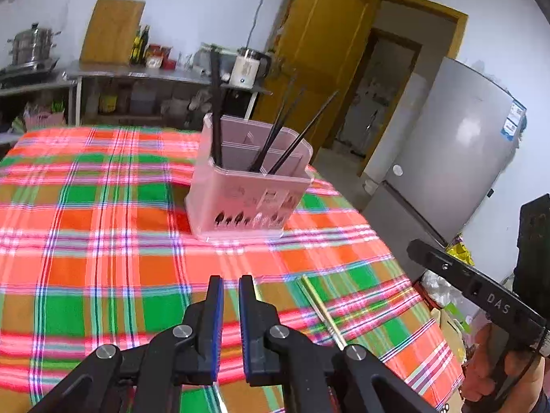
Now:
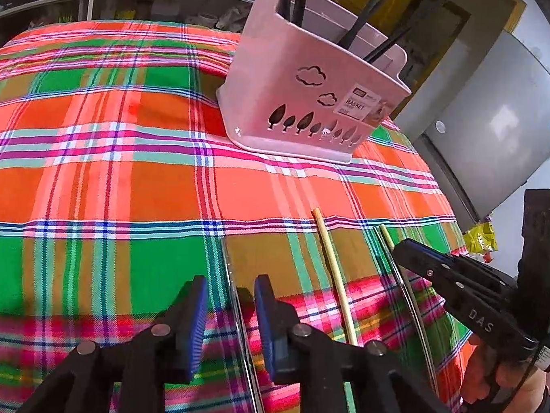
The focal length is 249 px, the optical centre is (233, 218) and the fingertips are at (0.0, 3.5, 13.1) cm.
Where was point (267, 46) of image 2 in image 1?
[207, 178]
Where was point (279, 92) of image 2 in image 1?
[217, 205]
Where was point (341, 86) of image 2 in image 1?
[257, 193]
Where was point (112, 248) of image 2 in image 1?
[133, 302]
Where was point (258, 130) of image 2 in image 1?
[210, 227]
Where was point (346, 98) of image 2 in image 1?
[262, 198]
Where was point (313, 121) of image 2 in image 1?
[245, 216]
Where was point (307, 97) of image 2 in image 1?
[236, 204]
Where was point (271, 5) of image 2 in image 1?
[206, 151]
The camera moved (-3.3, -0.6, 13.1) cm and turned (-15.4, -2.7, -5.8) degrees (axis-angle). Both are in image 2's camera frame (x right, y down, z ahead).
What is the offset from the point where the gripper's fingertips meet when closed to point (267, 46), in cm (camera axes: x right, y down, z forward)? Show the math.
Match in image 1: (207, 178)
Lens distortion: too large to triangulate
Estimated depth ~ 14.1 cm
Right of the camera ~ 2.3 cm
Down from the camera ~ -11.9 cm
From the fingertips = (right, down, depth) - fingertips = (2.3, -11.9, 14.1) - (0.0, 3.5, 13.1) = (2.3, -15.4, 1.0) cm
Between the fingers? no
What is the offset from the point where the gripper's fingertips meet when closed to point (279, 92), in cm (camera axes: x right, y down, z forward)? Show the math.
Match in image 1: (217, 205)
Lens distortion: too large to triangulate
Estimated depth ~ 16.1 cm
Right of the camera ~ 3.3 cm
Down from the camera ~ -9.1 cm
From the fingertips = (right, down, depth) - fingertips = (3.3, -9.1, 16.1) - (0.0, 3.5, 13.1) = (3.3, -12.6, 3.0) cm
Between the fingers? no
